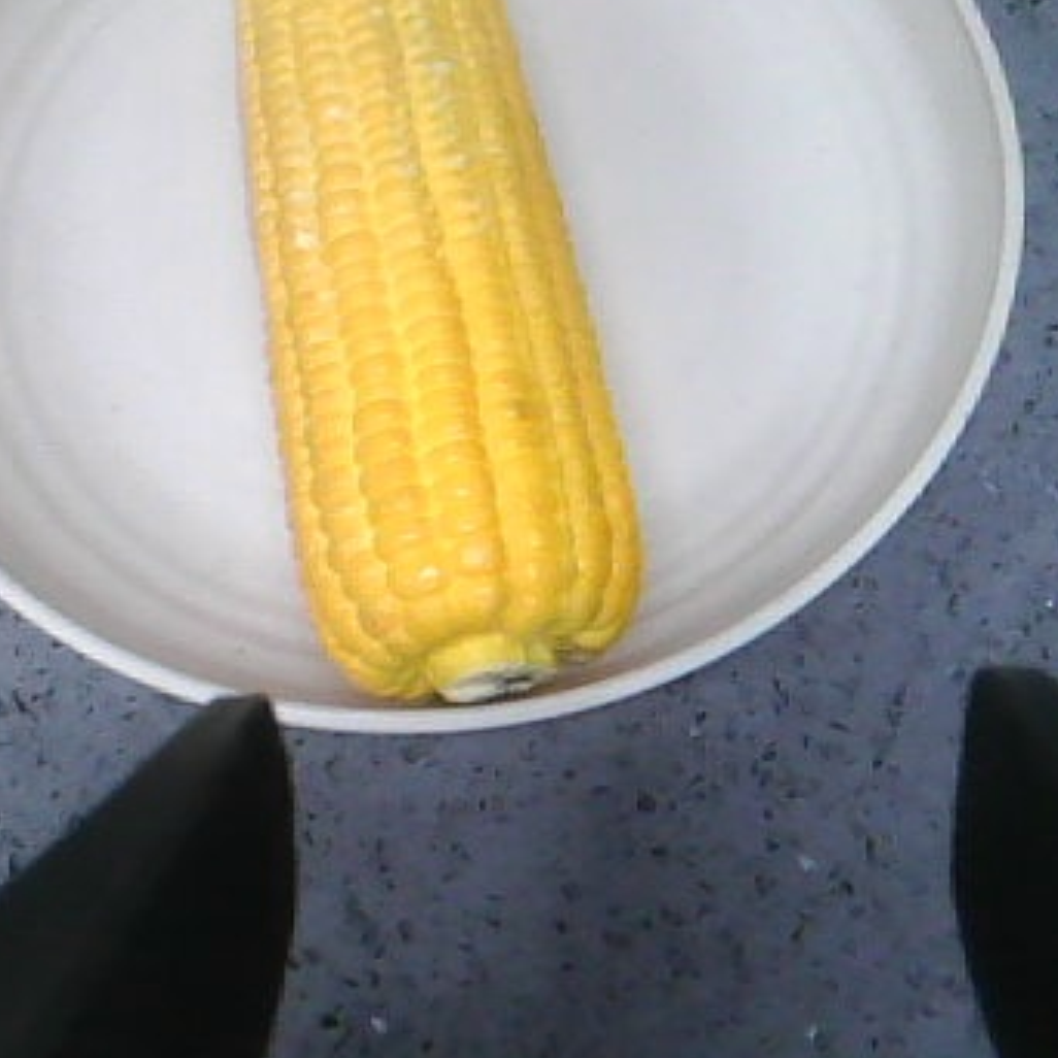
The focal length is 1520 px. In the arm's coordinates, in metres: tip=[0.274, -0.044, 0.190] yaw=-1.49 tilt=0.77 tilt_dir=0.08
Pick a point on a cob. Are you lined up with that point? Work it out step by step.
Cob: at (459, 502)
Going straight down, the gripper lands at: (598, 890)
Gap right in the image ≈ -0.020 m
Gap up in the image ≈ 0.045 m
Image right, in the arm's axes = (cos(yaw), sin(yaw)) = (cos(-1.49), sin(-1.49)) = (0.081, -0.997)
Image up, in the arm's axes = (-sin(yaw), cos(yaw)) = (0.997, 0.081)
Move = gap right × image right + gap up × image up = -0.020 × (0.081, -0.997) + 0.045 × (0.997, 0.081) = (0.043, 0.024) m
New position = tip + move = (0.274, -0.044) + (0.043, 0.024) = (0.317, -0.020) m
Distance to move = √(0.043² + 0.024²) = 0.049 m
Lined up (within 0.02 m)? 0.049 ≥ 0.02, so no
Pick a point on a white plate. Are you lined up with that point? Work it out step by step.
White plate: at (768, 78)
Going straight down, the gripper lands at: (598, 890)
Gap right in the image ≈ 0.030 m
Gap up in the image ≈ 0.145 m
Image right, in the arm's axes = (cos(yaw), sin(yaw)) = (cos(-1.49), sin(-1.49)) = (0.081, -0.997)
Image up, in the arm's axes = (-sin(yaw), cos(yaw)) = (0.997, 0.081)
Move = gap right × image right + gap up × image up = 0.030 × (0.081, -0.997) + 0.145 × (0.997, 0.081) = (0.147, -0.018) m
New position = tip + move = (0.274, -0.044) + (0.147, -0.018) = (0.421, -0.062) m
Distance to move = √(0.147² + (-0.018)²) = 0.148 m
Lined up (within 0.02 m)? 0.148 ≥ 0.02, so no
